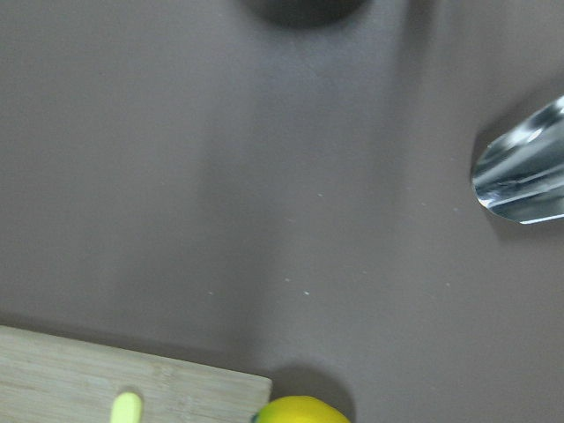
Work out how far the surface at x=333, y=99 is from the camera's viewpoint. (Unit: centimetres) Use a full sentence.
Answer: The range from the camera to the surface at x=333, y=99 is 34.7 cm.
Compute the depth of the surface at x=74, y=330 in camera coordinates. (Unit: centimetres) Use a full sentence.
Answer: Measured from the camera, the surface at x=74, y=330 is 34.0 cm away.
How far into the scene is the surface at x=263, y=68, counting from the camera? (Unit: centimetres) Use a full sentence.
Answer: In camera coordinates, the surface at x=263, y=68 has a depth of 34.7 cm.
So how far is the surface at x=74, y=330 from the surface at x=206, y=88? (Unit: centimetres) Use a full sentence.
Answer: Taking depth into account, the surface at x=74, y=330 and the surface at x=206, y=88 are 23.1 cm apart.
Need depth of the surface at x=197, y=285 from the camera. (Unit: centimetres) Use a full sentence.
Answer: Seen from the camera, the surface at x=197, y=285 lies at a depth of 34.2 cm.
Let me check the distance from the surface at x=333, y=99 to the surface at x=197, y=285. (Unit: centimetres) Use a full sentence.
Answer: The Euclidean distance from the surface at x=333, y=99 to the surface at x=197, y=285 measures 19.5 cm.
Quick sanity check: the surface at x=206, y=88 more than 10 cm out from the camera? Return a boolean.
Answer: true
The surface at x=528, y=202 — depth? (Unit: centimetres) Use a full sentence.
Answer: The range from the camera to the surface at x=528, y=202 is 32.8 cm.
